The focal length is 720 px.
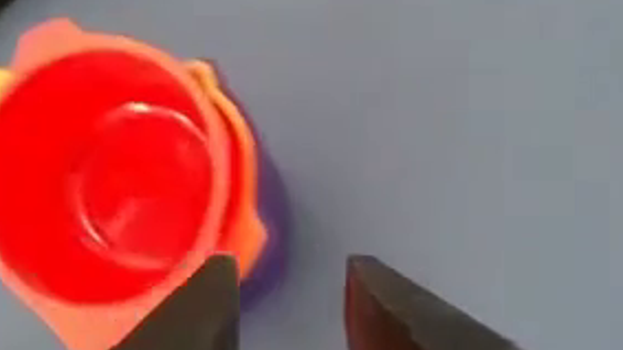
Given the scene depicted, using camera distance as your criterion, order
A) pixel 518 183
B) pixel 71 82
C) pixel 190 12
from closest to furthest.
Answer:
1. pixel 71 82
2. pixel 518 183
3. pixel 190 12

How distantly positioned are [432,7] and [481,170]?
0.225ft

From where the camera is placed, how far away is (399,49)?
0.889 feet

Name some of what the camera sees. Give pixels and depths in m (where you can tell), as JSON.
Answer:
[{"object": "purple cup", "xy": [274, 223]}, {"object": "red measuring cup", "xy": [106, 188], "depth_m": 0.217}]

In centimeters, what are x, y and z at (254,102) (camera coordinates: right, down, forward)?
(-2.3, -2.8, 27.7)

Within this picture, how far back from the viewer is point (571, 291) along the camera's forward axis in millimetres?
226

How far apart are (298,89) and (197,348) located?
208 mm

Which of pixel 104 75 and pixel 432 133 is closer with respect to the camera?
pixel 104 75

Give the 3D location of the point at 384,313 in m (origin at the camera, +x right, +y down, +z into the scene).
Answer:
(0.008, 0.017, 0.087)

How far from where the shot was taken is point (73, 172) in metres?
0.214

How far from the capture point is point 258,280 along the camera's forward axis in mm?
241

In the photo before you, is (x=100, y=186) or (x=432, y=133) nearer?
(x=100, y=186)

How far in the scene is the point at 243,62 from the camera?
285mm

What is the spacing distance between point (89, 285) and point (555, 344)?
0.138 metres

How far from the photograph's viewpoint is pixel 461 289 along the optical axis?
233mm

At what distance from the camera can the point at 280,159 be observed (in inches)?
10.42

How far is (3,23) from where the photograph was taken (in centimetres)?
32.7

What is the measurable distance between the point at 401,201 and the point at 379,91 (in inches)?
1.73
